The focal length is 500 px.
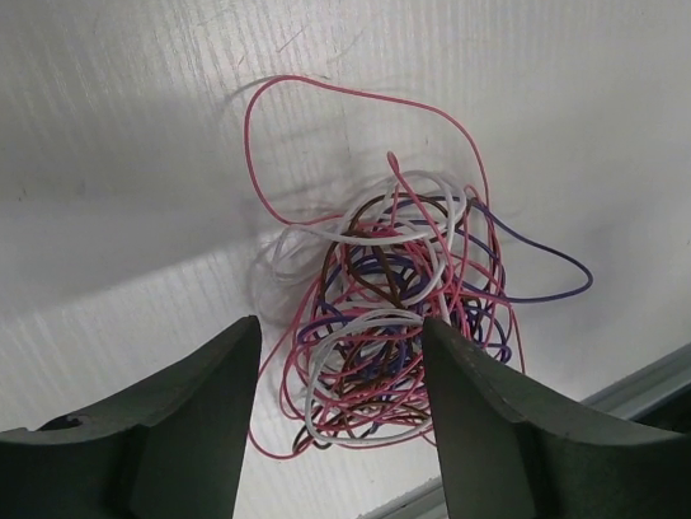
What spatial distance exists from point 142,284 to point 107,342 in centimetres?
2.5

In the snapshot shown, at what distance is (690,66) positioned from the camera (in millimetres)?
236

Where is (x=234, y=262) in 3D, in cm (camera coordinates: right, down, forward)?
(-4.2, 0.2, 17.7)

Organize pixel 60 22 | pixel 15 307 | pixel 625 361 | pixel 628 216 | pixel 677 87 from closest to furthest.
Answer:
pixel 60 22
pixel 15 307
pixel 677 87
pixel 628 216
pixel 625 361

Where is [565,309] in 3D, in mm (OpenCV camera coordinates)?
(119, 28, 269)

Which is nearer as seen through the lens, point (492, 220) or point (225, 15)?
point (225, 15)

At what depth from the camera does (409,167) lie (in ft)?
0.629

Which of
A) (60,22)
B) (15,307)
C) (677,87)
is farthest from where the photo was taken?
(677,87)

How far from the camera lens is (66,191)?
14.6 cm

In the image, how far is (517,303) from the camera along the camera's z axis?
0.818ft

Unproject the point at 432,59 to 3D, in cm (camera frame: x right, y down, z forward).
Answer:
(3.0, -7.2, 17.9)

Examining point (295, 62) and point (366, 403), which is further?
point (366, 403)

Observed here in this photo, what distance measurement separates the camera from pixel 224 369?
4.06 inches

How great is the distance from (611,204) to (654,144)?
3.5cm

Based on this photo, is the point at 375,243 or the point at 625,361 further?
the point at 625,361

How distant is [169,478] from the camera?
72mm

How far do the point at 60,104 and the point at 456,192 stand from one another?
14.4cm

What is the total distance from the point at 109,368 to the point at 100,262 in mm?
41

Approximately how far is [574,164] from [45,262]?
21.9 centimetres

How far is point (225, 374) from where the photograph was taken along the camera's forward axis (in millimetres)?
104

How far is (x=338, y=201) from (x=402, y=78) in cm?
4.9

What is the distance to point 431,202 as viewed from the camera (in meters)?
0.199

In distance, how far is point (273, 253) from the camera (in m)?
0.182
